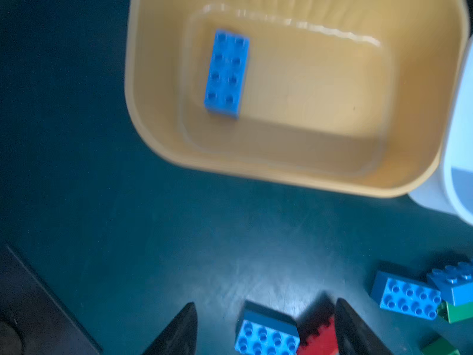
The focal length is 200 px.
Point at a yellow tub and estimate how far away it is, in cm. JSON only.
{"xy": [353, 69], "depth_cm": 20.6}
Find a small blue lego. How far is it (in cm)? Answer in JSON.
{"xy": [469, 282], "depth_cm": 21.0}
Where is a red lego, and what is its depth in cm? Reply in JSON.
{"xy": [322, 344], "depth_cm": 21.4}
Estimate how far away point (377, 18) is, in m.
0.181
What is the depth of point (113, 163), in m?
0.205
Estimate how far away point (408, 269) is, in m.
0.235
